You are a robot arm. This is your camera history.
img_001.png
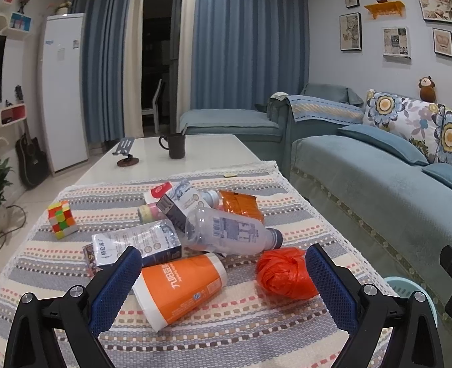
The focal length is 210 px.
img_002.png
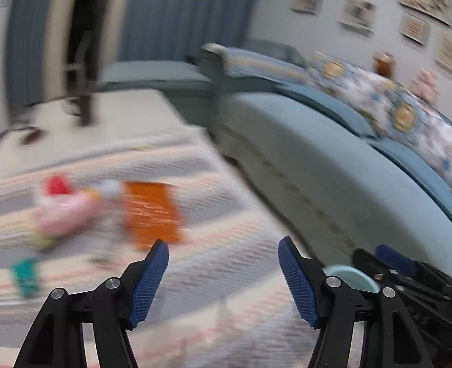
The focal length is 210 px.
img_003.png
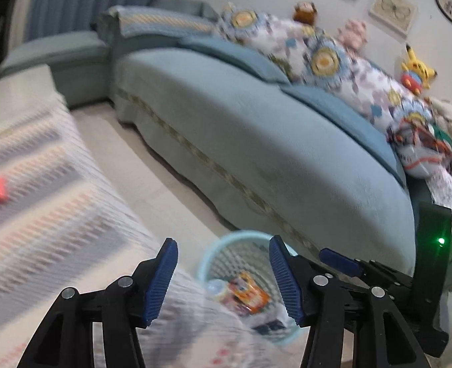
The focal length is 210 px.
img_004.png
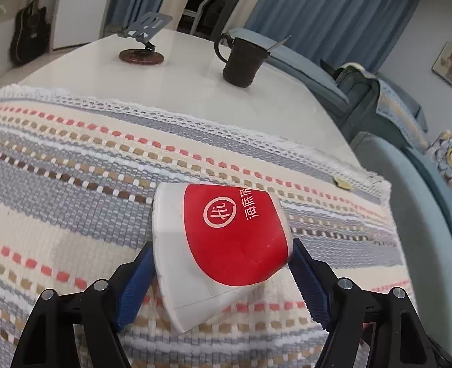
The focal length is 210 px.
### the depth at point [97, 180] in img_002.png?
0.33 meters.

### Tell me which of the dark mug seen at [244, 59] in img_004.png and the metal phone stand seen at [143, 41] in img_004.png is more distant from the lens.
The dark mug.

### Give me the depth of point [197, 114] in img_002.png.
1.31 meters.

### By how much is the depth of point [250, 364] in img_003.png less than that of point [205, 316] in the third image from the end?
0.06 meters.

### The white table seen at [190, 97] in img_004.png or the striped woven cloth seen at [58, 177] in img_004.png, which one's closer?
The striped woven cloth.

